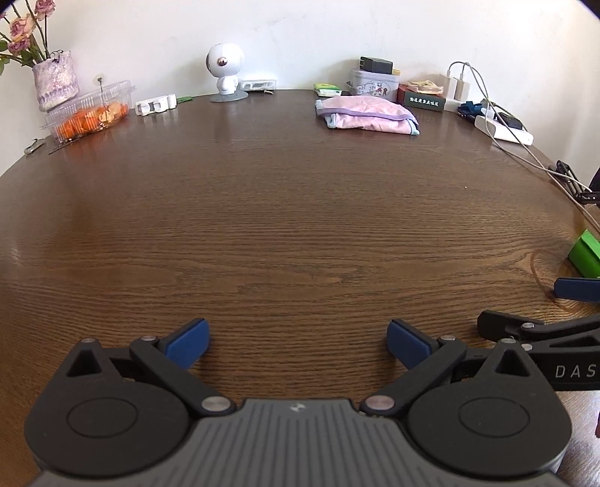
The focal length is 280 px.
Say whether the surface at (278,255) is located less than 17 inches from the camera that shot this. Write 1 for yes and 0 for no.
1
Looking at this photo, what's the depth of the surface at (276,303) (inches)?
6.7
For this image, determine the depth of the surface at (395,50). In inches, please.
20.4
